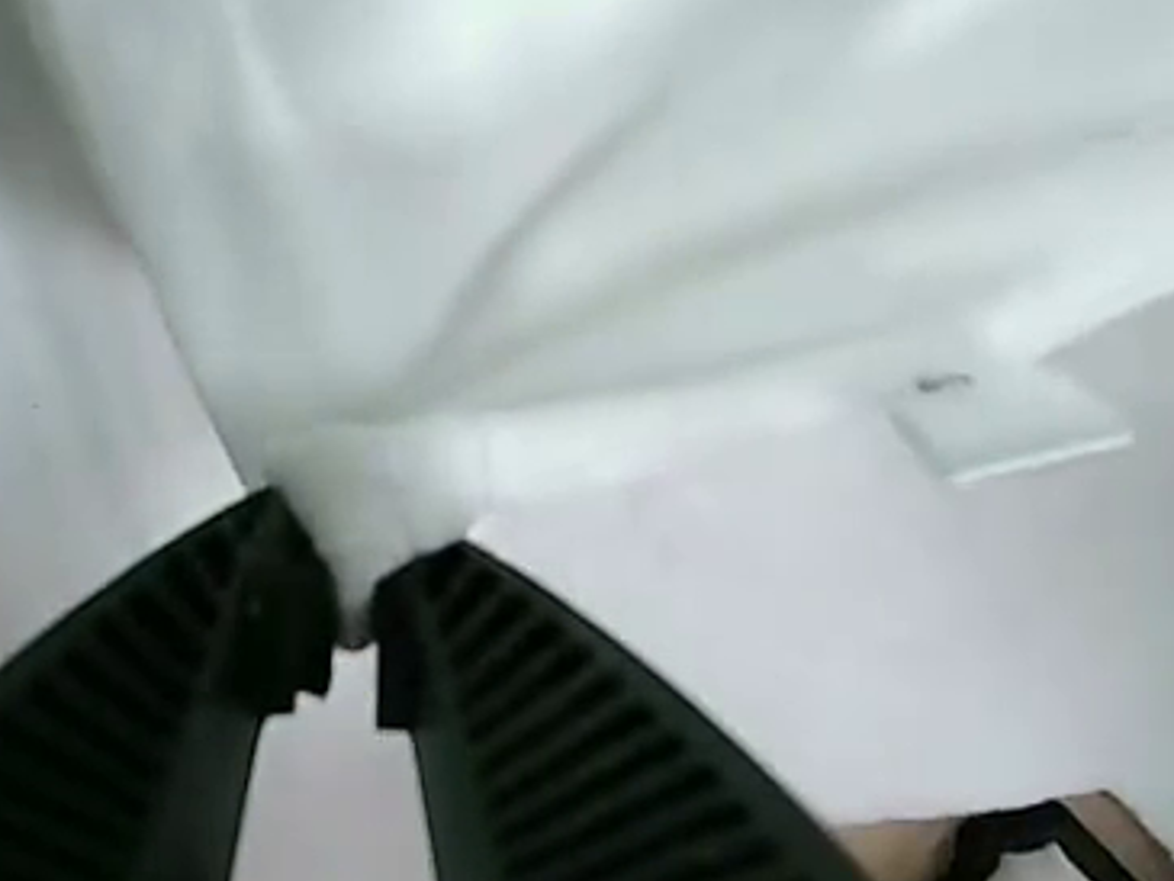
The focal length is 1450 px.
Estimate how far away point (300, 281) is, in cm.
16.8
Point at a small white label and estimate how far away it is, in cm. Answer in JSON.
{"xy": [1011, 422], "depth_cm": 20.3}
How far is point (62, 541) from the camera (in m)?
0.20
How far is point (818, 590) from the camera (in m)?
0.22
